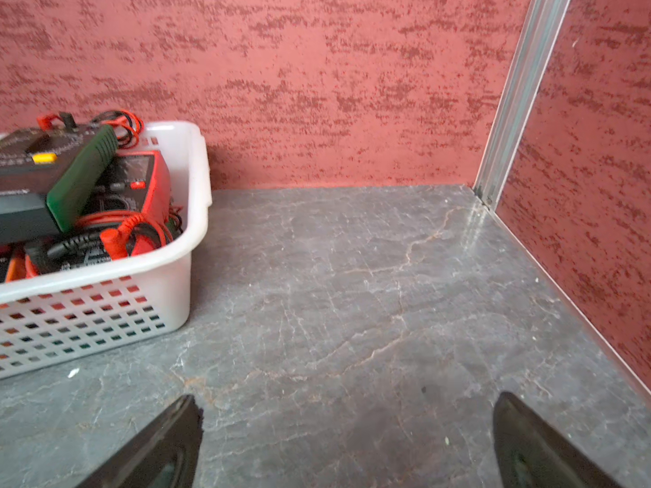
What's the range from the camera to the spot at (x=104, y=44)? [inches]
15 in
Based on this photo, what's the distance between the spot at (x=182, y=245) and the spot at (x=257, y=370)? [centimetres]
11 cm
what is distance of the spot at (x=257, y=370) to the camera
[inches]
10 in
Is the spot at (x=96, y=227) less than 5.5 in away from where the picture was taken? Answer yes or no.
no
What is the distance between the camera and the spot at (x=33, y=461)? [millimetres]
205 mm
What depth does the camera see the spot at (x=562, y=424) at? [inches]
8 in
